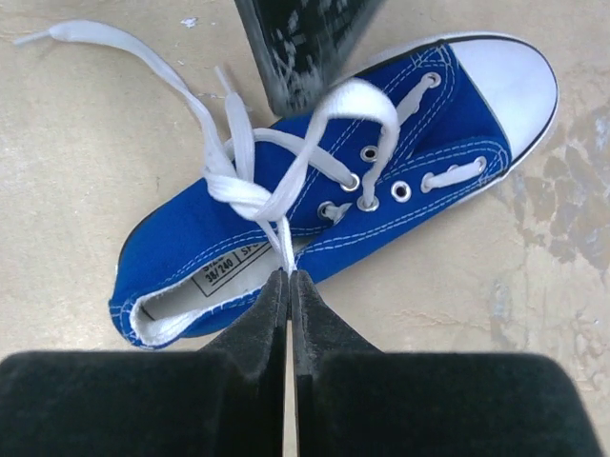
How much distance separates the camera from the spot at column 306, row 34 in inches? Just the number.
4.0
Would you say the spot at column 475, row 115 is behind the spot at column 314, row 322, depth-wise, from the camera's view? Reply YES or NO.
YES
Along the viewing direction, how far away is the spot at column 460, row 329 in inches? Just the number.
9.9
